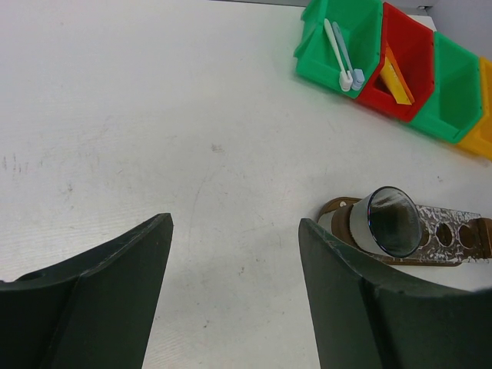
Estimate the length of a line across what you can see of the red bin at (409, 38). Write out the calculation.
True span ≈ 18.6 cm
Opposite edges: (389, 115), (416, 21)
Apparent span = √((416 - 389)² + (115 - 21)²) = 98 px
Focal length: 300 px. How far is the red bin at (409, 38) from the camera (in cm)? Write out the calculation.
Depth = focal length × true span / apparent span = 300 × 18.6 / 98 = 56.9 cm
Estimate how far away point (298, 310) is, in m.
0.42
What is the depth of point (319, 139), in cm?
50.8
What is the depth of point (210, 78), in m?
0.46
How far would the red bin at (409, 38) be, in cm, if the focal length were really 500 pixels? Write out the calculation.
Depth = focal length × true span / apparent span = 500 × 18.6 / 98 = 94.9 cm
